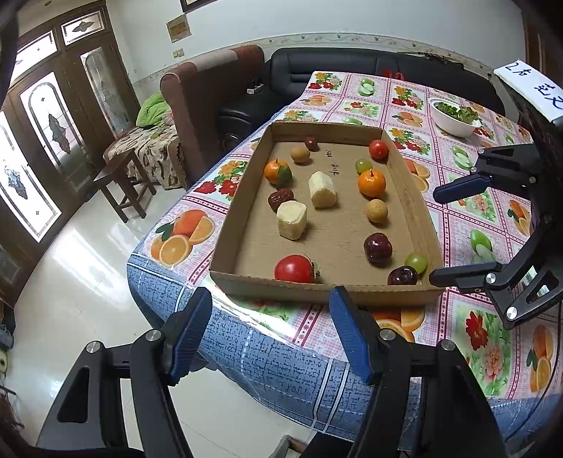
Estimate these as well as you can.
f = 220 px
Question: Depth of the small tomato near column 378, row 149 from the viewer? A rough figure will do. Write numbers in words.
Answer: thirty-one centimetres

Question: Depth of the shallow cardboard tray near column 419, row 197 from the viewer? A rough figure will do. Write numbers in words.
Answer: twenty-two centimetres

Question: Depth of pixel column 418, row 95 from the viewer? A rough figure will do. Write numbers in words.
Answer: forty-seven centimetres

